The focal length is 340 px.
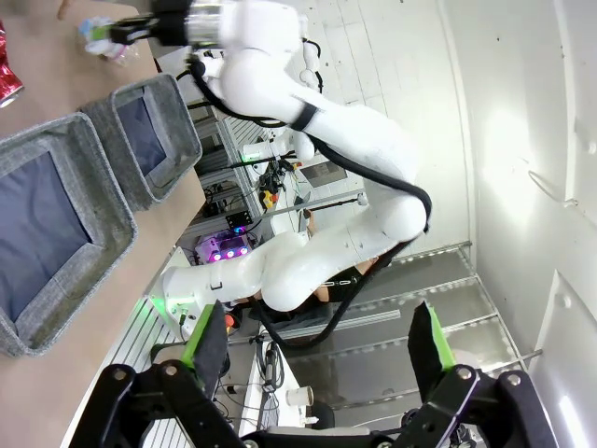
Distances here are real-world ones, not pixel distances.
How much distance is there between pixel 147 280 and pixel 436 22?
3311 mm

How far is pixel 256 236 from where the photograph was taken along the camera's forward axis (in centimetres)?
225.1

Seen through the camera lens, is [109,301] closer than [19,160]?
No

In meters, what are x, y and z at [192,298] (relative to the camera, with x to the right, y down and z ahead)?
(-0.289, 0.183, 0.852)

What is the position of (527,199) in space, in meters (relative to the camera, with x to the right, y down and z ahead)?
(1.779, -0.233, 2.260)

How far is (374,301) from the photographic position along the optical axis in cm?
375.6

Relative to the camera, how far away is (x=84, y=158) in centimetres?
44.2

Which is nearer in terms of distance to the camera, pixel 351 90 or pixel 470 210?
pixel 351 90

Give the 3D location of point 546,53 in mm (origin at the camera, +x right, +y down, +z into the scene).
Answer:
(1520, -1090, 1509)

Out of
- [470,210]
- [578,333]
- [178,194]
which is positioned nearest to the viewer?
[178,194]

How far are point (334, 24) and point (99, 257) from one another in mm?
3110

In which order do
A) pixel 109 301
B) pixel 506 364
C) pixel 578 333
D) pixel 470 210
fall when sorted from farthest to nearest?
pixel 470 210 > pixel 506 364 > pixel 578 333 > pixel 109 301

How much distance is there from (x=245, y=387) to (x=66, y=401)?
0.744 m

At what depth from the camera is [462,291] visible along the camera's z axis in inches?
138.61

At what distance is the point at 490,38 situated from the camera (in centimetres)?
208.6

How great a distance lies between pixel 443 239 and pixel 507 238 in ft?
3.718

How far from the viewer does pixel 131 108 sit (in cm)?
64.4

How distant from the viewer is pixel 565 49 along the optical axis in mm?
1304

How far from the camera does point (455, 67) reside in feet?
9.321

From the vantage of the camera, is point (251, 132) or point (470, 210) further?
point (470, 210)

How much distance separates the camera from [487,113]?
8.456ft

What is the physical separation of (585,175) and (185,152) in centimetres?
209.4

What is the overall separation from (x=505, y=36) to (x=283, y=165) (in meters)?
2.004
